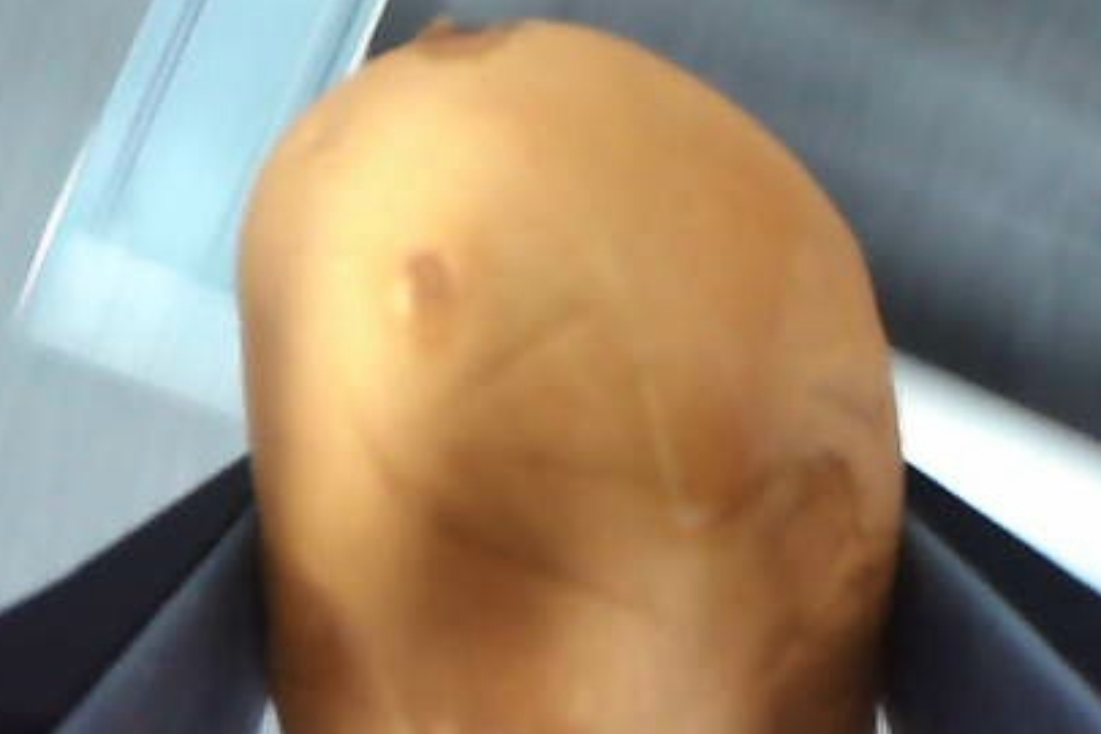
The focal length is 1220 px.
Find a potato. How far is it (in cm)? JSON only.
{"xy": [564, 354], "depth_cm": 8.7}
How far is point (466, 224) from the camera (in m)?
0.089
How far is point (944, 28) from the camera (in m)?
0.268
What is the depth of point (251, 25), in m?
0.241
